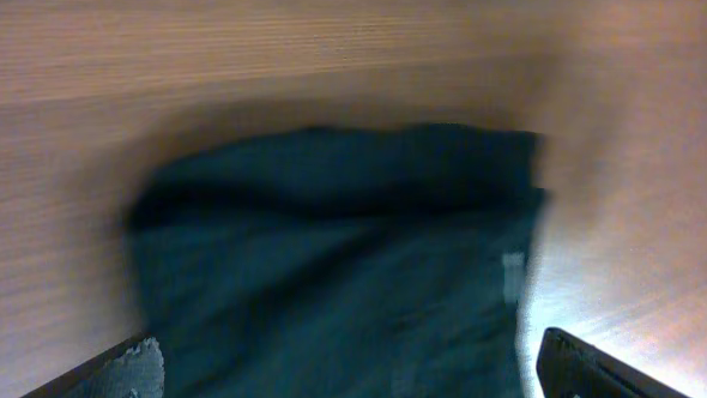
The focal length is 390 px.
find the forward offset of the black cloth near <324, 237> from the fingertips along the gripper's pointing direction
134 mm
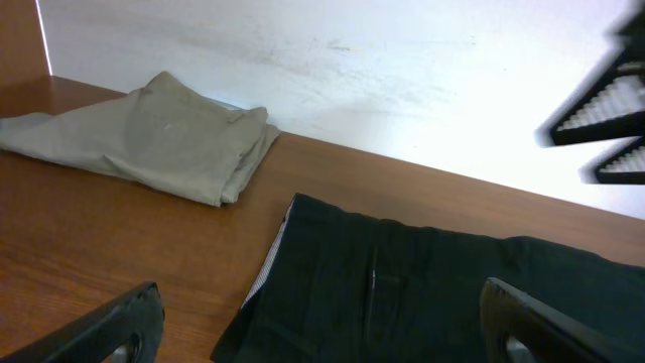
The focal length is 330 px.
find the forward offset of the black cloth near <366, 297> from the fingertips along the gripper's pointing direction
155 mm
